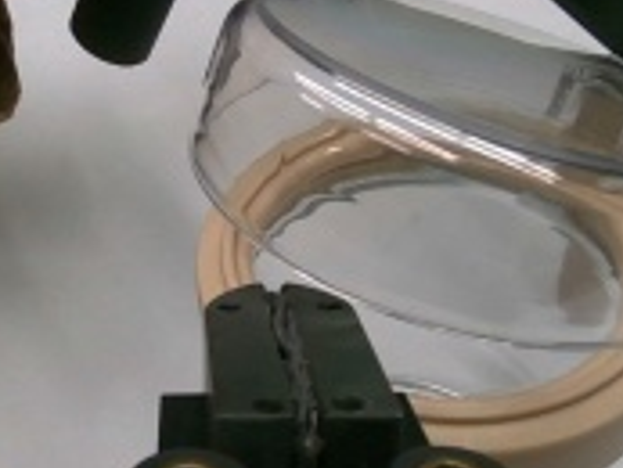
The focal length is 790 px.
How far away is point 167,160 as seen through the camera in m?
0.297

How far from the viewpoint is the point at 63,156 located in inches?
11.82

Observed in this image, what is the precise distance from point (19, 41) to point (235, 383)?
12.83 inches

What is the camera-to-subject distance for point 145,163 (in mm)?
296

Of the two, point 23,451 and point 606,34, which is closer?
point 606,34

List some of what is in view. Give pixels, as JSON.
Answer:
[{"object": "clear lid", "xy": [469, 160]}, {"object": "tan ring", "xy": [603, 387]}]

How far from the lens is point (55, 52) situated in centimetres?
35.4

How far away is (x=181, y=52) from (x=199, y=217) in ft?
0.356

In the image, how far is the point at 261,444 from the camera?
7.6cm

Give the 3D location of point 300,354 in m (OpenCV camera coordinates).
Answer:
(-0.001, 0.014, 0.090)

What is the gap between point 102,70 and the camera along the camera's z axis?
341 millimetres

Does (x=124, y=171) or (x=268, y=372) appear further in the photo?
(x=124, y=171)

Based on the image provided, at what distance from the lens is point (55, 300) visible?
248 millimetres

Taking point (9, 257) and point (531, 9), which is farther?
point (531, 9)

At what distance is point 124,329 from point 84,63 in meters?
0.157

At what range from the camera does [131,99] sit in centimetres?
32.6

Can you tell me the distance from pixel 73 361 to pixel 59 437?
1.05 inches

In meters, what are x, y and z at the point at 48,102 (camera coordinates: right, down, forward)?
(-0.112, -0.056, 0.326)
